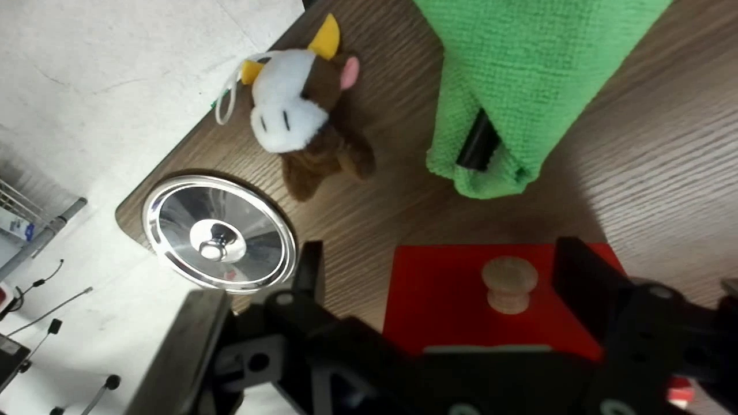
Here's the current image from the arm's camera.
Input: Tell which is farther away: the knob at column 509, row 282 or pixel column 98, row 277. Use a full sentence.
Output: Of the knob at column 509, row 282 and pixel column 98, row 277, the camera is farther from pixel column 98, row 277.
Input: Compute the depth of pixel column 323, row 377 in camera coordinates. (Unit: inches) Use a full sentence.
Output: Pixel column 323, row 377 appears at a camera distance of 3.7 in.
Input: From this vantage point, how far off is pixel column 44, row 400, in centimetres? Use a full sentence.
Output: From where the picture was taken, pixel column 44, row 400 is about 218.1 cm away.
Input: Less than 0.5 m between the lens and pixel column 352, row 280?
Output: Yes
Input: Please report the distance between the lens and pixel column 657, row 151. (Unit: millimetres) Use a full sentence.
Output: The estimated depth of pixel column 657, row 151 from the camera is 189 mm.
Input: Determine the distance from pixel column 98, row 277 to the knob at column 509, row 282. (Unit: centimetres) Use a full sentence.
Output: A string stretched from pixel column 98, row 277 to the knob at column 509, row 282 would measure 165.1 cm.
